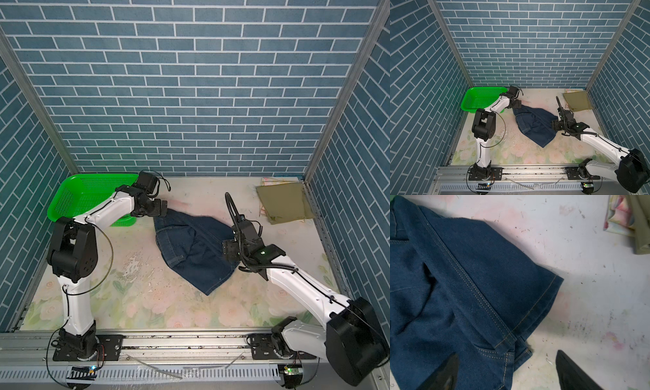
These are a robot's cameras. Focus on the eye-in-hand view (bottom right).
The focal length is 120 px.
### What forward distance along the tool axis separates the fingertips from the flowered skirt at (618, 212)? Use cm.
18.1 cm forward.

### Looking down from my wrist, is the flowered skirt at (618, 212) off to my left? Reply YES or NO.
NO.

